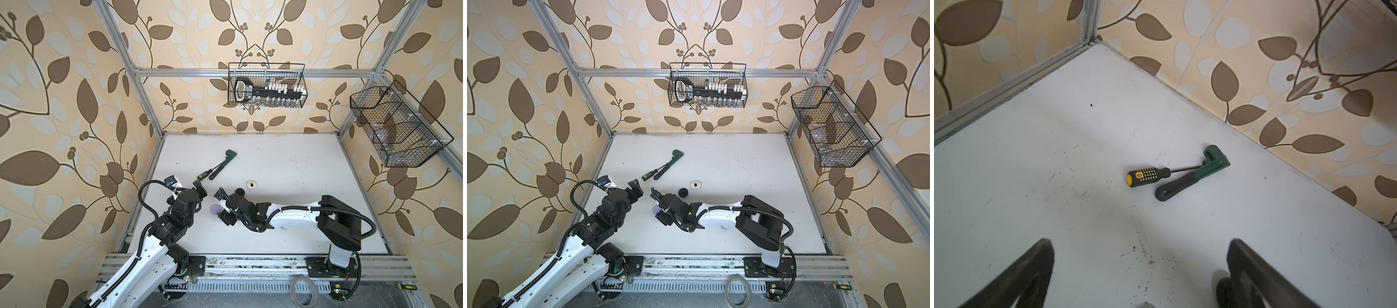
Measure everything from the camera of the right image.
Let me know the depth of the green wrench at (1190, 177). [millimetres] Number only.
Answer: 365
Let me know the depth of the black-and-yellow screwdriver at (1148, 175). [millimetres] Number only.
Answer: 315
Let me know the depth of the black case at (1223, 290). [millimetres] Number only.
Answer: 269
